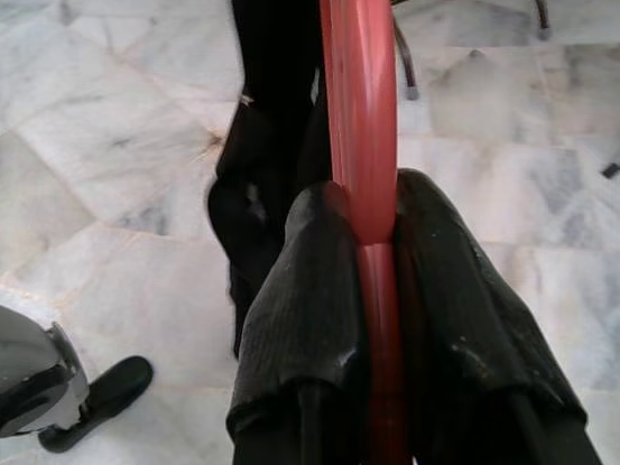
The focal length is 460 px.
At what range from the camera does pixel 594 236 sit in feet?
3.03

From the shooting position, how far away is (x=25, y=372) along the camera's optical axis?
39.4 cm

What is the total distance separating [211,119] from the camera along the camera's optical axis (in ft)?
3.30

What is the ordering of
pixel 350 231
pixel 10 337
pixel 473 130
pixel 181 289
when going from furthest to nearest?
1. pixel 473 130
2. pixel 181 289
3. pixel 10 337
4. pixel 350 231

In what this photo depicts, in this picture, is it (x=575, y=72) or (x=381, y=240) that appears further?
(x=575, y=72)

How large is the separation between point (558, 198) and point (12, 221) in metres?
1.11

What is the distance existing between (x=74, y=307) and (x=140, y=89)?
0.53 meters

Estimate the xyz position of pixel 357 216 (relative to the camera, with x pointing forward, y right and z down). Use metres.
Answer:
(0.073, 0.008, -0.003)

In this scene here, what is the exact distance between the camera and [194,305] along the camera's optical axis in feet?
2.64

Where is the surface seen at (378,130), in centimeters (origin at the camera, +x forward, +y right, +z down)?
(7.0, 1.0, -1.6)

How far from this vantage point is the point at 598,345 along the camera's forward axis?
0.82 metres

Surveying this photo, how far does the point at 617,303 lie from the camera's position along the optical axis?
862 millimetres

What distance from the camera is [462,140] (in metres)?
1.02

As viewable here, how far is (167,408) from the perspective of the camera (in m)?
0.72

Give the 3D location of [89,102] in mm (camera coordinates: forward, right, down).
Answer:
(1011, -504, -296)

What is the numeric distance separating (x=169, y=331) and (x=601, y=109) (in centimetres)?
109.5

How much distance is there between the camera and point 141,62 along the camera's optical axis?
108.0 centimetres

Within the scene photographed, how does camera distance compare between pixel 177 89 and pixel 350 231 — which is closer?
pixel 350 231

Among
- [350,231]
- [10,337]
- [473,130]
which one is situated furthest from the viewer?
[473,130]

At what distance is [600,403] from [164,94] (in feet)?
3.47

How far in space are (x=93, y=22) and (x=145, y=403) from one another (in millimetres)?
960

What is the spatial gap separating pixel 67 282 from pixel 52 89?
0.50m
